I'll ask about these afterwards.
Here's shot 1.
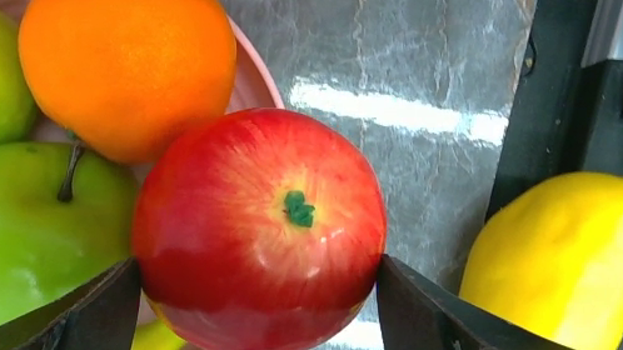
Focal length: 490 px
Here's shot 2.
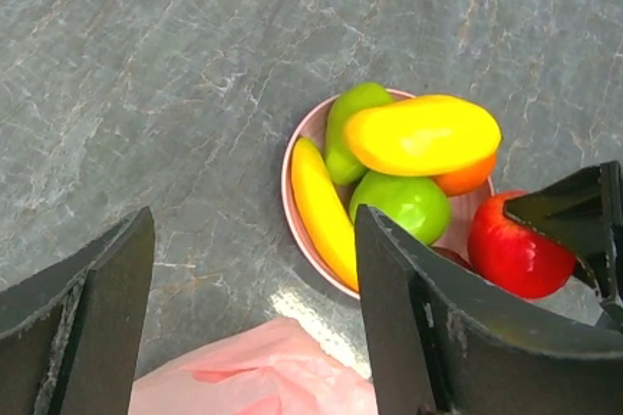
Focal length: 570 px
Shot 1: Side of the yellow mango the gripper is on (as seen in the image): left
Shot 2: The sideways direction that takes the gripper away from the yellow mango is left.
